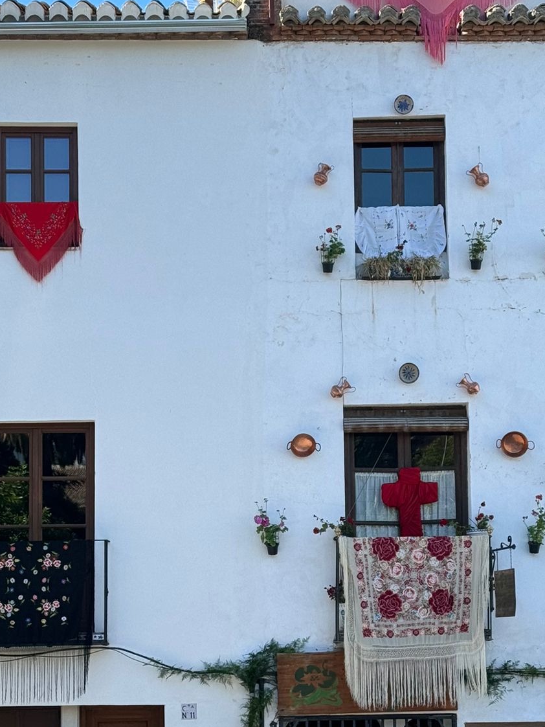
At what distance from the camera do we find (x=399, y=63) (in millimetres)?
15281

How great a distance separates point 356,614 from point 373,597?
23 centimetres

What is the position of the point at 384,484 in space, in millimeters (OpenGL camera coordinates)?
(1121, -1216, -14747)

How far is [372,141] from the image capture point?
1531 centimetres

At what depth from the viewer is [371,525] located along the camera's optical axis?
1466 centimetres

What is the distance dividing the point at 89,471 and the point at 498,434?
4.10 metres

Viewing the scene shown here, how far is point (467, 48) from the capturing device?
15.3 m

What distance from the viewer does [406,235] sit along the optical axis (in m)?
15.0

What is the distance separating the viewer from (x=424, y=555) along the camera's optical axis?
1408cm

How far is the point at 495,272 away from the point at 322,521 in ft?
10.1

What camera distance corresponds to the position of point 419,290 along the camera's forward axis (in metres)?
14.9

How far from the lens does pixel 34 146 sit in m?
15.2

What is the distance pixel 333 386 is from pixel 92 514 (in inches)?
107

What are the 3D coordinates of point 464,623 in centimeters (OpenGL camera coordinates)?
(185, -250, -1406)

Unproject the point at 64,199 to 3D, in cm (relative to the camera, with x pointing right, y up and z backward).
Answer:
(-212, 167, -1507)

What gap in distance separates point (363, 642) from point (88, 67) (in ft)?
21.0

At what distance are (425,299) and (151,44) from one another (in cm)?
381

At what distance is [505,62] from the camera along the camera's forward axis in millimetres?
15315
